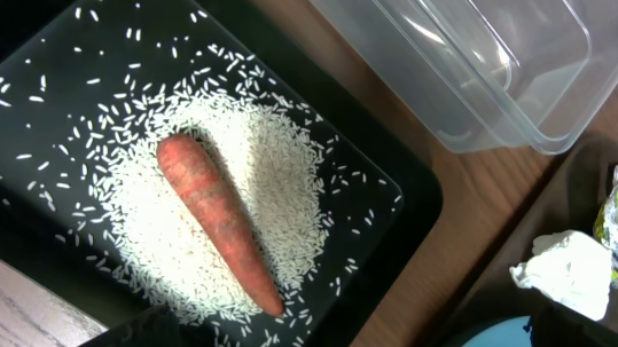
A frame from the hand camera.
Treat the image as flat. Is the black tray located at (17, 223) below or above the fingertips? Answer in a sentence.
The black tray located at (17, 223) appears above the fingertips in the image.
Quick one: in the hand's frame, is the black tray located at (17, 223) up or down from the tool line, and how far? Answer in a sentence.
The gripper should go 35 mm down.
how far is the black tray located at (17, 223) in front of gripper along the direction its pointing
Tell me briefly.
107 mm ahead.
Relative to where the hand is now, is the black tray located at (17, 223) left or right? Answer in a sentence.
The answer is left.
